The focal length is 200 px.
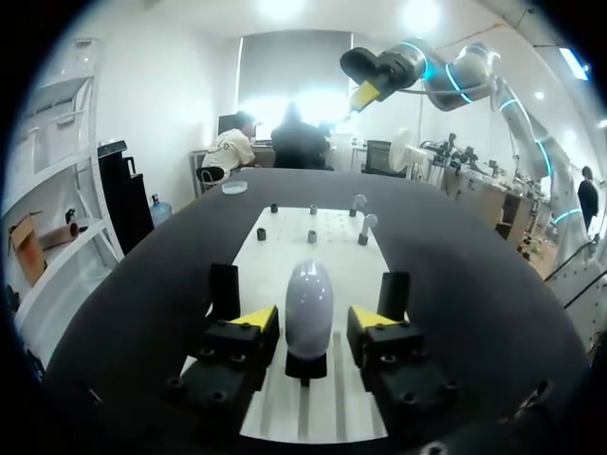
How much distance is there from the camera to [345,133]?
7.680 ft

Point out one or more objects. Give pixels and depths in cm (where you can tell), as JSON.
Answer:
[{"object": "white board", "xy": [332, 261], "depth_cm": 20.2}, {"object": "clear round dish", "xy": [234, 188]}, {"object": "lavender earbud case", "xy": [310, 305], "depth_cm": 7.9}]

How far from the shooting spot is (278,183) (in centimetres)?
48.2

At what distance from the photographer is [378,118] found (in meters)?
2.25

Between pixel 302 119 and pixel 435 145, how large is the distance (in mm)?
1552

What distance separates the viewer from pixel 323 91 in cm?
211.8

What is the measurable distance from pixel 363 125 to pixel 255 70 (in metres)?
1.70

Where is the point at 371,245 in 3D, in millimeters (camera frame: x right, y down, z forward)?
(70, 17, 231)

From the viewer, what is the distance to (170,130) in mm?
1516

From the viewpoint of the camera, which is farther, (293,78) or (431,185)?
(293,78)

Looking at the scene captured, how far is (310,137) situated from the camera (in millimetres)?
1605

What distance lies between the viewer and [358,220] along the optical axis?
293 mm

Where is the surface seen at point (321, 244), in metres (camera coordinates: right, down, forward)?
(0.011, 0.014, 0.230)

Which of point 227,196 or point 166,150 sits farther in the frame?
point 166,150

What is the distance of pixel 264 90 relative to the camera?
7.016 feet

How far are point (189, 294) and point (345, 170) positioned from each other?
100.92 inches

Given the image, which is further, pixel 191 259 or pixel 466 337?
pixel 191 259

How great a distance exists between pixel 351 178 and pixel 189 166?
2.22 metres
